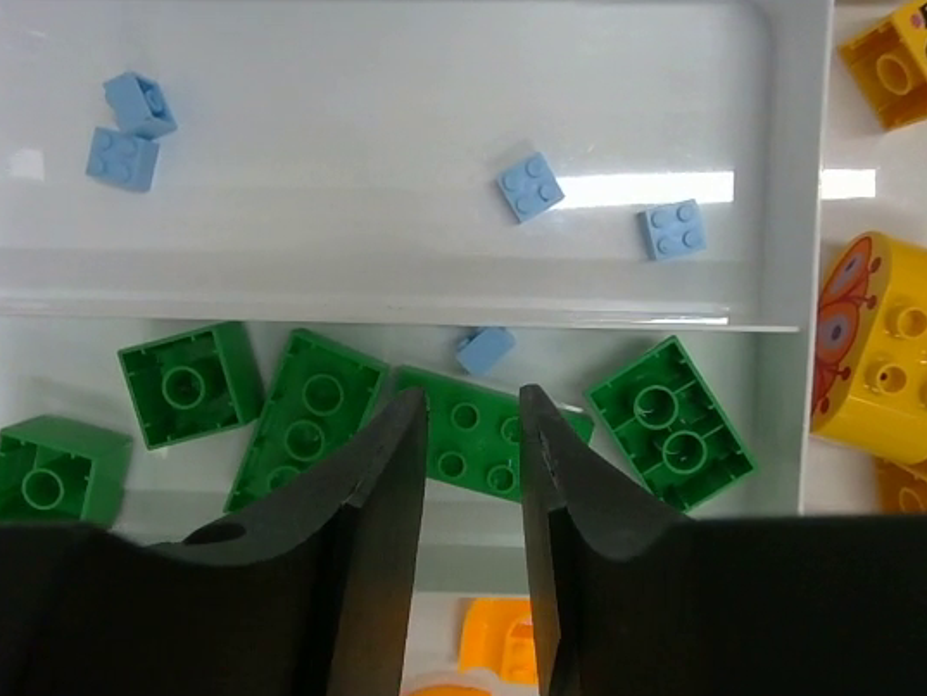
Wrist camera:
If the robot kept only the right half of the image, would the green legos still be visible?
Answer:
no
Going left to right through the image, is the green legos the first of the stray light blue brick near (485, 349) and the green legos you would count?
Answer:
yes
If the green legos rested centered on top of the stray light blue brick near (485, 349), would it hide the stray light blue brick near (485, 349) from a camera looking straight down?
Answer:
yes
